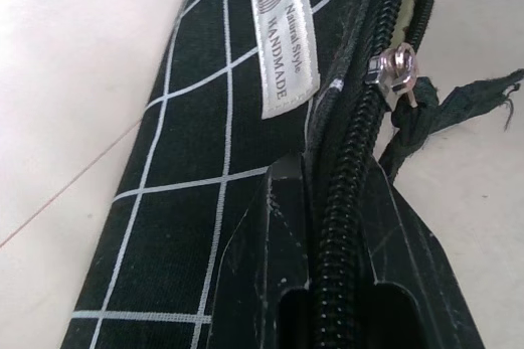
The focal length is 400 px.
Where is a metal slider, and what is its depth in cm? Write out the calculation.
Pixel: (393, 70)
Edge pixels: (388, 49), (396, 106)
Size in pixels = sqrt((396 - 388)^2 + (106 - 49)^2) = 58 px
True size ≈ 1.1 cm
Distance from the camera = focal length * true size / size in pixels = 400 * 1.1 / 58 = 7.6 cm
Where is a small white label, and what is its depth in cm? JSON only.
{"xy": [282, 9], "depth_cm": 13.0}
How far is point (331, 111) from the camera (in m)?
0.080
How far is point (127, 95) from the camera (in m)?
0.185
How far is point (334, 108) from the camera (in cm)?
7.9
